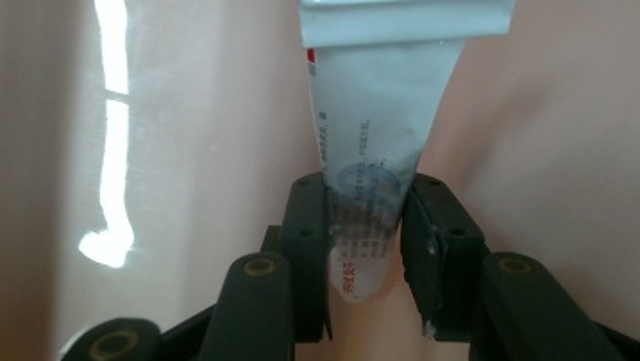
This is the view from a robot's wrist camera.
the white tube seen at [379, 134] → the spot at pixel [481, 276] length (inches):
1.4
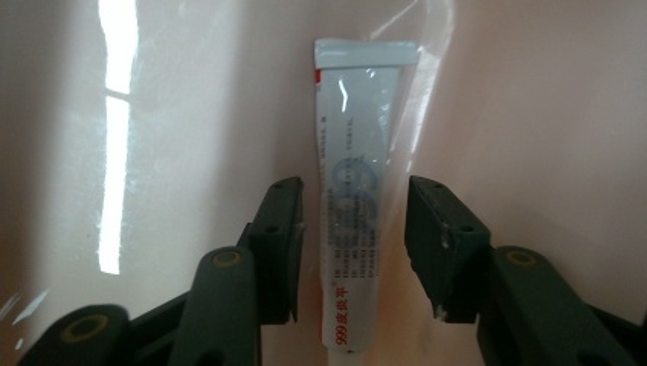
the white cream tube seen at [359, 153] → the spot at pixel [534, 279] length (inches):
2.1
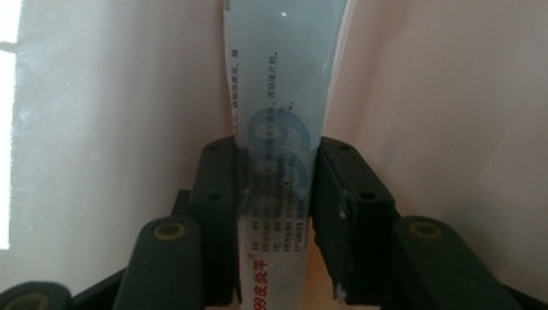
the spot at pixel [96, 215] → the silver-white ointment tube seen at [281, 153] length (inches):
2.5
